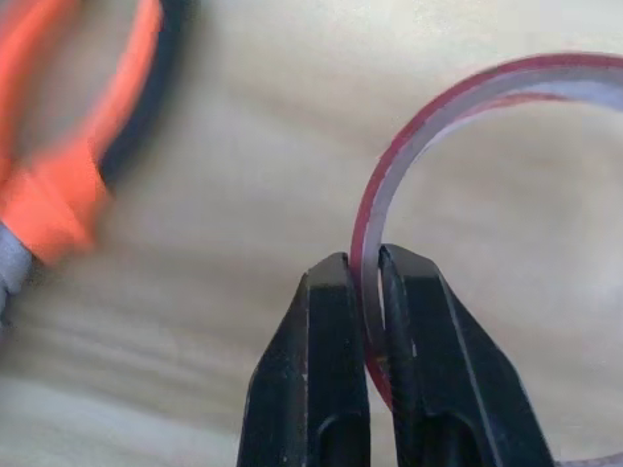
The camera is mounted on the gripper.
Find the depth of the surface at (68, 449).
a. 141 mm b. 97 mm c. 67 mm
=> a. 141 mm
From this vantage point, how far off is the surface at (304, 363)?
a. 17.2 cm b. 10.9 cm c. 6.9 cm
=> c. 6.9 cm
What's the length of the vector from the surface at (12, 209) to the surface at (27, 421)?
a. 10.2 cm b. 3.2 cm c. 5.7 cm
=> c. 5.7 cm
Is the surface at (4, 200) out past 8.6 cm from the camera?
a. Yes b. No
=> a. Yes
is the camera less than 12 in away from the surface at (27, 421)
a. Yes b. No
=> a. Yes
